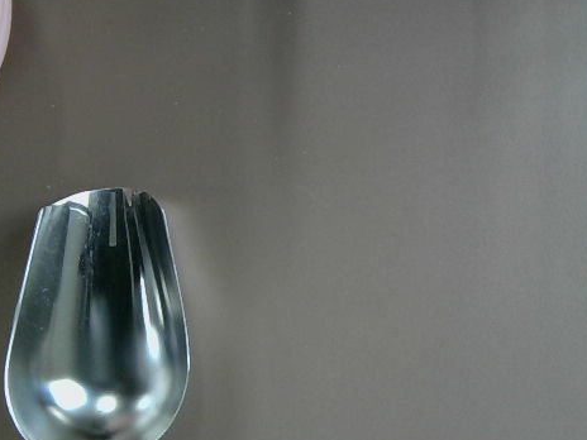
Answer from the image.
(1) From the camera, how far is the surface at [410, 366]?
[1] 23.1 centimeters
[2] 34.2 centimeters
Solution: [2]
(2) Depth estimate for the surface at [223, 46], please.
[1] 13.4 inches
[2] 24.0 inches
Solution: [1]
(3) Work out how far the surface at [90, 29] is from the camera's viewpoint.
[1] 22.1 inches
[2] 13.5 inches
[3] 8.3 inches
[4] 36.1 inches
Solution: [2]
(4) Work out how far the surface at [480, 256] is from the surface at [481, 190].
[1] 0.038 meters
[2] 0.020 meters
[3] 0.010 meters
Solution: [1]
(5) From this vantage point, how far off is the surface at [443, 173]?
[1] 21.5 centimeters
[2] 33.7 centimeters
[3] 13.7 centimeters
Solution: [2]
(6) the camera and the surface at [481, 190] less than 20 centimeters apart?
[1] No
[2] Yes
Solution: [1]
